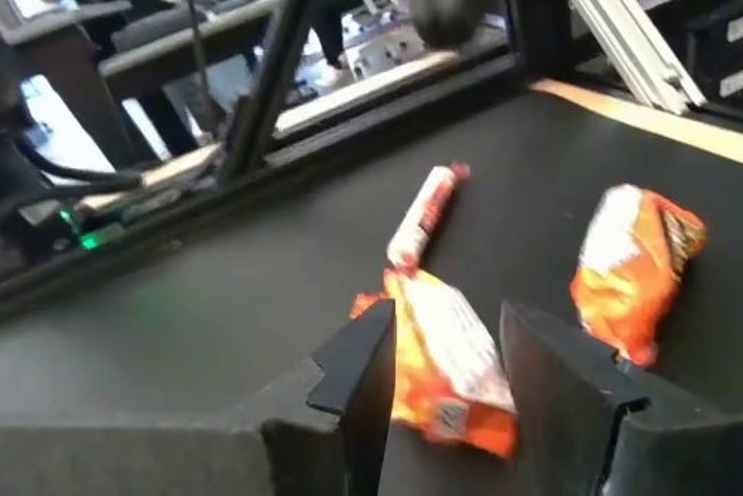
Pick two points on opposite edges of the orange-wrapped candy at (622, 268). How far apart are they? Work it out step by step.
Real span ≈ 2.7 cm
Edge pixels: (581, 251), (675, 291)
Span in pixels = √((675 - 581)² + (291 - 251)²) = 102 px
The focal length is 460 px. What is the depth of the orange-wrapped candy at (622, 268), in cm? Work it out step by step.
Distance = focal length · real span / span in pixels = 460 · 2.7 / 102 = 12.2 cm
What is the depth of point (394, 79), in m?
0.341
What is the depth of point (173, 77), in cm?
68.8
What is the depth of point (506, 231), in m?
0.197
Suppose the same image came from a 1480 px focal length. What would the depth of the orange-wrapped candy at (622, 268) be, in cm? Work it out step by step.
Distance = focal length · real span / span in pixels = 1480 · 2.7 / 102 = 39.2 cm
